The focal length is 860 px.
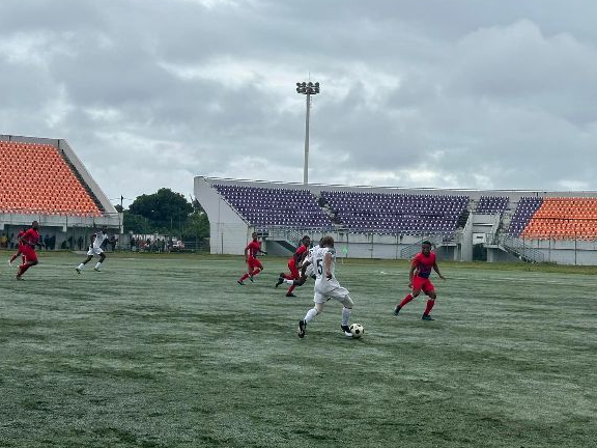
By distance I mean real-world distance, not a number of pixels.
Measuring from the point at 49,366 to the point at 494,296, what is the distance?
21.2m

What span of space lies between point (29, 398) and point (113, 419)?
1.44 m

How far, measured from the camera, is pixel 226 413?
9.27 meters

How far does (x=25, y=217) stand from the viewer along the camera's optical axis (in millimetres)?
73959

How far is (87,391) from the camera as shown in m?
10.3

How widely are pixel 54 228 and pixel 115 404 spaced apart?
68.6m

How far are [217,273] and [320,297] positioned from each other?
89.5ft

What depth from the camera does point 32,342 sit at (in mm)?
14310

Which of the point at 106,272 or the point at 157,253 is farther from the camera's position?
the point at 157,253

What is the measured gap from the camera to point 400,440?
8.26 m

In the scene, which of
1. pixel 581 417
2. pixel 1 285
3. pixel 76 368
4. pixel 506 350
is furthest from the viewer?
pixel 1 285

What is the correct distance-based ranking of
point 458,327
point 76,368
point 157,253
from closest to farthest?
point 76,368 < point 458,327 < point 157,253

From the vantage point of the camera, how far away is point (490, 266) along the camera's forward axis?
6913cm

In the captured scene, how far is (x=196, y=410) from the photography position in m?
9.41

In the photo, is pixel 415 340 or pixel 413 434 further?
pixel 415 340

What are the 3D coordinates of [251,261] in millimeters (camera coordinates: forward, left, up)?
(32708, 1792, -1442)

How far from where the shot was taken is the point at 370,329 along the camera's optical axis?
1796 centimetres

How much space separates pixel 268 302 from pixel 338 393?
1418 centimetres

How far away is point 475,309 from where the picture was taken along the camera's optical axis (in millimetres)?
24052

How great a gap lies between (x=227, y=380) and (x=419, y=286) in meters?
9.96

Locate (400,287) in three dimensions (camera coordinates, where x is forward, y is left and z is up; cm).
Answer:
(3410, -409, -255)

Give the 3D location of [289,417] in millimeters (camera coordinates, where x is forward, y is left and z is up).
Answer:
(9145, 92, -2061)

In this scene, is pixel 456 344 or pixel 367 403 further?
pixel 456 344
